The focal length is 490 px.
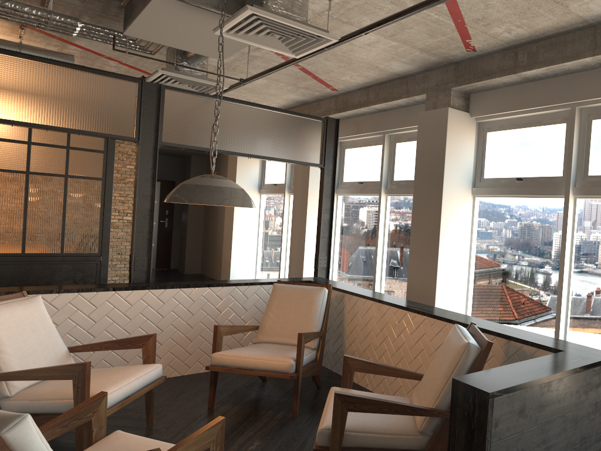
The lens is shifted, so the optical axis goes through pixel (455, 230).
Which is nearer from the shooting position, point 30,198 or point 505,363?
point 505,363

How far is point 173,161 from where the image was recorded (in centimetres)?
1147

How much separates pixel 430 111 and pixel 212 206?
7688 millimetres

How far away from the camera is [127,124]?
4657 mm

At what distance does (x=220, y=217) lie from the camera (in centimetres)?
1030

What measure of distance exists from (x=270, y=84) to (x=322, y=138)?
928 millimetres

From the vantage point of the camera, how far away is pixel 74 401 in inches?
107

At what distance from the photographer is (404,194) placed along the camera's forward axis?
19.6ft

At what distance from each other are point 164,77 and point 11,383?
2.91 metres

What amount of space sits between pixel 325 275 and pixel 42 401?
11.6 feet

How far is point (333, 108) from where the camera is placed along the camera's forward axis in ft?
21.3

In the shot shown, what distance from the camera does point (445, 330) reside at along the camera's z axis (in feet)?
12.1

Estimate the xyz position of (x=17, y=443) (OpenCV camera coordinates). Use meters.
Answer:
(-1.29, 0.63, 1.44)

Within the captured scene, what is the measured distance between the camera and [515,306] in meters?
4.72

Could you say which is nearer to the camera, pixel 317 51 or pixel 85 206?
pixel 317 51

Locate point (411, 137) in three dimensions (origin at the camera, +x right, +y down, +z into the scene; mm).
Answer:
(-545, -1141, 5973)

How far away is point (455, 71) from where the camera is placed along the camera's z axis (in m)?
4.81

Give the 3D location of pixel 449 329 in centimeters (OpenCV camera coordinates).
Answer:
(-4, 74, 366)

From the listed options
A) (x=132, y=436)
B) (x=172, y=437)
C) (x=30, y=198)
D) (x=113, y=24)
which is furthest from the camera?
(x=30, y=198)

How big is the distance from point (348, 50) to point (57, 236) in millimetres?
3693

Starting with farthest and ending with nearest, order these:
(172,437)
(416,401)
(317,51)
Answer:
(317,51) > (172,437) > (416,401)

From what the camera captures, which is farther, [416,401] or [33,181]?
[33,181]

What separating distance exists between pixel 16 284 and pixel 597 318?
5724 mm
